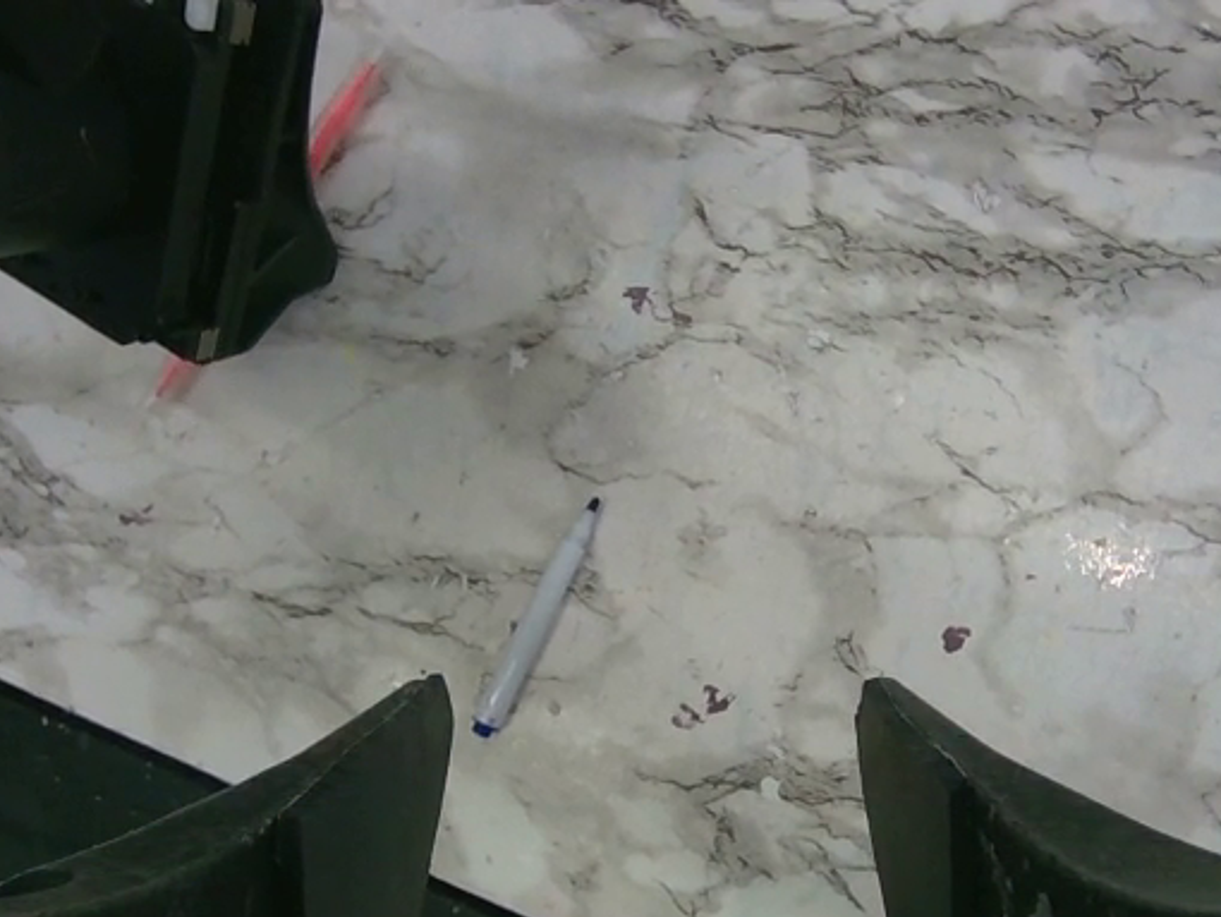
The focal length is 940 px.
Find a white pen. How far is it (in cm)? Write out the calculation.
Position in the image: (539, 621)
Edge pixels: (480, 736), (599, 499)
Apparent size = sqrt((599 - 480)^2 + (736 - 499)^2) = 265 px
True size: about 8.8 cm
Depth = focal length * true size / apparent size = 940 * 8.8 / 265 = 31.2 cm
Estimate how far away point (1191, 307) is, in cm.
28.9
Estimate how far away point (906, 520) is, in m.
0.30
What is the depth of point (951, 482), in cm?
29.8
